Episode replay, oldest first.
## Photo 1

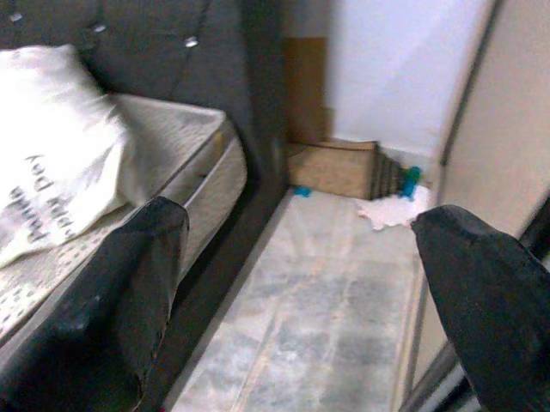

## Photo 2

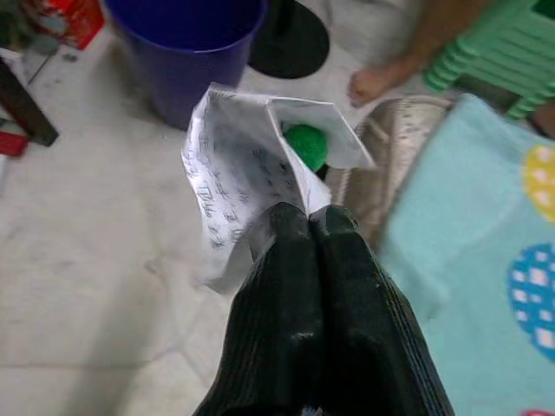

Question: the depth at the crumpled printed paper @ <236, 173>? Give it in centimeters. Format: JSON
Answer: {"answer_cm": 12.2}

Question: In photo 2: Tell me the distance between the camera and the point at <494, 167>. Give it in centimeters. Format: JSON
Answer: {"answer_cm": 40.4}

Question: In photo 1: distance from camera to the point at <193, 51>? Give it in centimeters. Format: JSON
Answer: {"answer_cm": 82.9}

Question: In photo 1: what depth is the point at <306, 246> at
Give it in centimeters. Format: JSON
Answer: {"answer_cm": 107.3}

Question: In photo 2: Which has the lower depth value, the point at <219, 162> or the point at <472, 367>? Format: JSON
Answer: {"answer": "point at <219, 162>"}

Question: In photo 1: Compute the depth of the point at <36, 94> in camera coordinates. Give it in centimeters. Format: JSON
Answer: {"answer_cm": 65.9}

